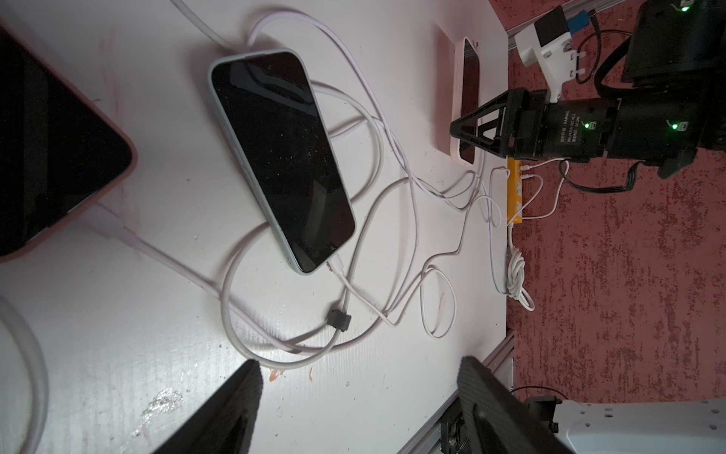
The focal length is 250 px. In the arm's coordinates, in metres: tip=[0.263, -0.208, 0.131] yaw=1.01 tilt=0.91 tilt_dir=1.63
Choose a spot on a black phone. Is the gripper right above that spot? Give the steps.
Black phone: at (268, 112)
Going straight down, the gripper lands at: (238, 304)
Error right in the picture ≈ 0.015 m
Error up in the picture ≈ 0.125 m
Picture right, in the arm's axes = (cos(yaw), sin(yaw)) = (cos(1.01), sin(1.01)) = (0.532, 0.847)
Picture up, in the arm's axes = (-sin(yaw), cos(yaw)) = (-0.847, 0.532)
Move = error right × picture right + error up × picture up = 0.015 × (0.532, 0.847) + 0.125 × (-0.847, 0.532) = (-0.098, 0.079) m
New position = tip + move = (0.263, -0.208) + (-0.098, 0.079) = (0.165, -0.129) m
Length of the move = √((-0.098)² + 0.079²) = 0.126 m
Lined up (within 0.02 m)? 0.126 ≥ 0.02, so no
